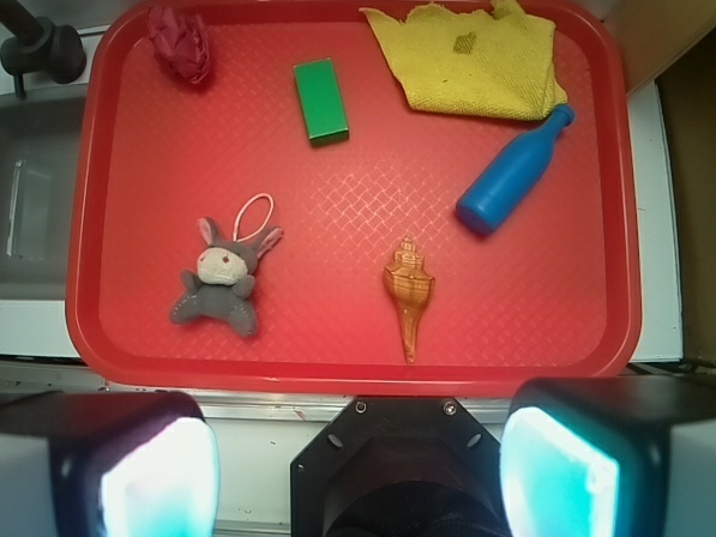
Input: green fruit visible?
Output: no
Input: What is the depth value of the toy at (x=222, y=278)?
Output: 26.1 centimetres
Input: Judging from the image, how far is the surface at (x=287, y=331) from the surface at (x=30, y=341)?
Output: 22.0 centimetres
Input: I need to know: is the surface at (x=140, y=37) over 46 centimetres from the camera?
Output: no
